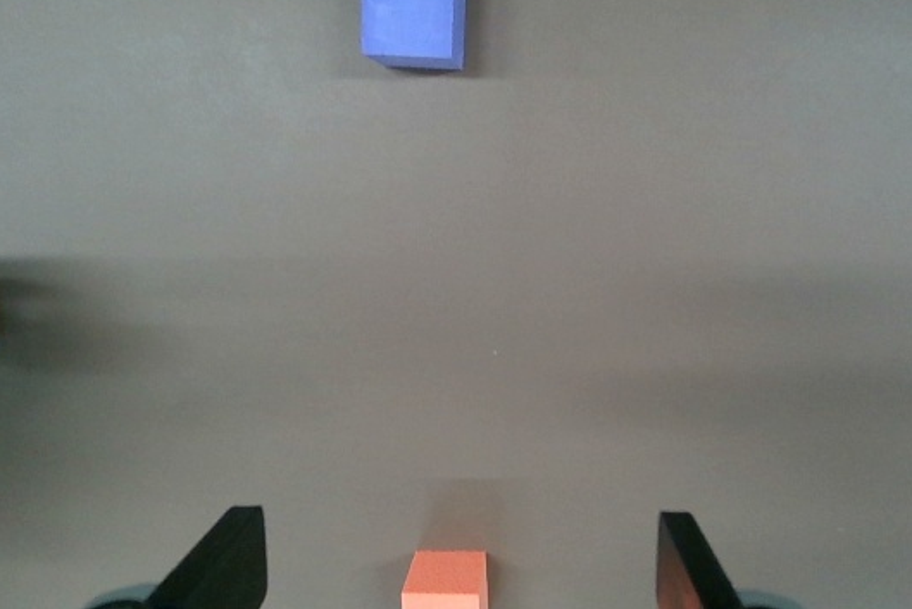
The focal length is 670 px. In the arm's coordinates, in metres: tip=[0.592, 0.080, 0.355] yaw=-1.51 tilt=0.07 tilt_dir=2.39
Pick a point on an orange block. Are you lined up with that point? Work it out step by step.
Orange block: pixel (443, 597)
Spot straight below the gripper: (516, 281)
Offset right in the picture: about -0.057 m
Offset up in the picture: about -0.238 m
Picture right, in the arm's axes = (cos(yaw), sin(yaw)) = (cos(-1.51), sin(-1.51)) = (0.061, -0.998)
Picture up, in the arm's axes = (-sin(yaw), cos(yaw)) = (0.998, 0.061)
Move = offset right * picture right + offset up * picture up = -0.057 * (0.061, -0.998) + (-0.238) * (0.998, 0.061) = (-0.241, 0.042) m
New position = tip + move = (0.592, 0.080) + (-0.241, 0.042) = (0.351, 0.122) m
Length of the move = sqrt((-0.241)^2 + 0.042^2) = 0.245 m
Lined up (within 0.02 m)? 0.245 >= 0.02, so no
